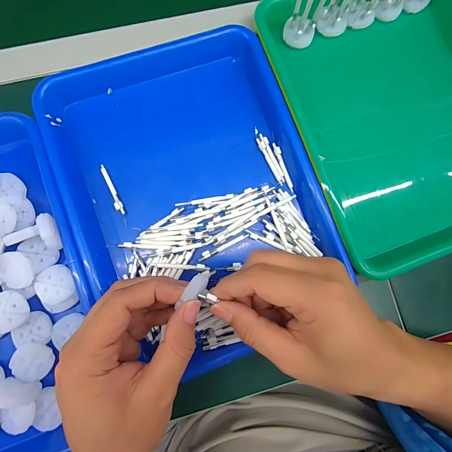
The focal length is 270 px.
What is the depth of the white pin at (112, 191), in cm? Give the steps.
Edges: (100, 164), (123, 214)
Physical span ≈ 6.0 cm
Span in pixels = √((123 − 100)² + (214 − 164)²) = 55 px
Distance = focal length × physical span ÷ span in pixels = 270 × 6.0 ÷ 55 = 29.5 cm
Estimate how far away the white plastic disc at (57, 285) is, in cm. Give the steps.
Edges: (35, 293), (72, 277)
Physical span ≈ 4.0 cm
Span in pixels = √((72 − 35)² + (293 − 277)²) = 40 px
Distance = focal length × physical span ÷ span in pixels = 270 × 4.0 ÷ 40 = 27.0 cm
